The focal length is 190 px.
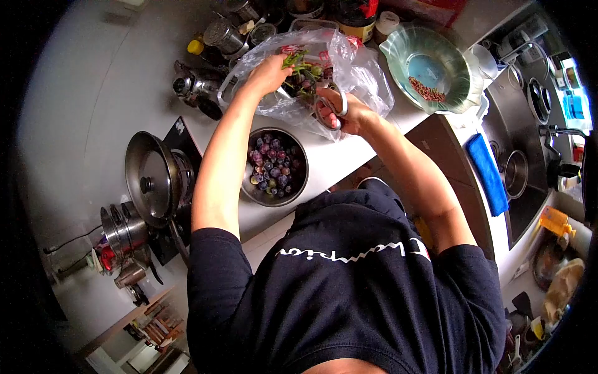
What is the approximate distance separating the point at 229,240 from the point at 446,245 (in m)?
0.285

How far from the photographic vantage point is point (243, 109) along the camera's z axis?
0.263 m

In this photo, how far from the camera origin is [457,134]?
407 millimetres

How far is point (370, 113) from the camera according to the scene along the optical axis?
289 millimetres

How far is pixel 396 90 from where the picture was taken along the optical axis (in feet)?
1.395

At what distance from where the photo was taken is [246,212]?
0.512m

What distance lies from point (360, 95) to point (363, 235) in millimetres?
257

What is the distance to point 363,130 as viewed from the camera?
12.11 inches

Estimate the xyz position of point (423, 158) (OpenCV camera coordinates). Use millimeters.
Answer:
(185, -32, 259)

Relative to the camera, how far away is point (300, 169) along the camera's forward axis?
0.468 m

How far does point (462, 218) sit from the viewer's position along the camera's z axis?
20.6 centimetres

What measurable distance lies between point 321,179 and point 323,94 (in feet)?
0.778

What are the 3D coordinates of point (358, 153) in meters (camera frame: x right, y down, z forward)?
(0.136, -0.067, 0.485)

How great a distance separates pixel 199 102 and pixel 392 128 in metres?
0.486

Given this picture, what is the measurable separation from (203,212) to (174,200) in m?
0.348

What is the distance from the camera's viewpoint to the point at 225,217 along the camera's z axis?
0.233m

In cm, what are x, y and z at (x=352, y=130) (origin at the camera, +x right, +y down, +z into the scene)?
(8.2, -8.6, 32.0)
